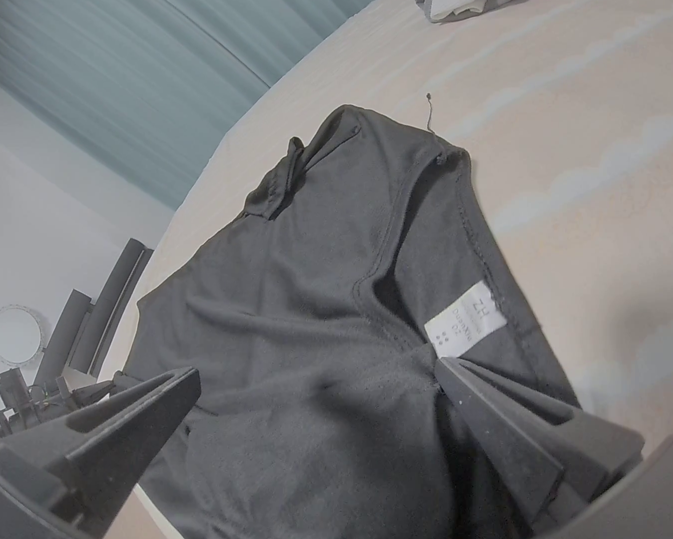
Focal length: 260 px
Could you figure out which of the point at (213, 239) and the point at (273, 41) is farther away? -> the point at (273, 41)
the point at (523, 314) further than 6.1 centimeters from cam -> yes
Please determine whether the point at (101, 177) is closer to the camera than the point at (436, 118). -> no
What is the distance between the camera and the point at (135, 96)? I need it in cm. -> ~122.1 centimeters
Need depth of the point at (417, 395) from the camera. I need it in cm. -> ~9.3 centimeters
Estimate how far the point at (523, 314) lies from the point at (273, 41) in the physical scene. I need it in cm. -> ~160.7 centimeters
How far is the point at (436, 118) from the point at (417, 395)? I need it in cm. -> ~17.4 centimeters
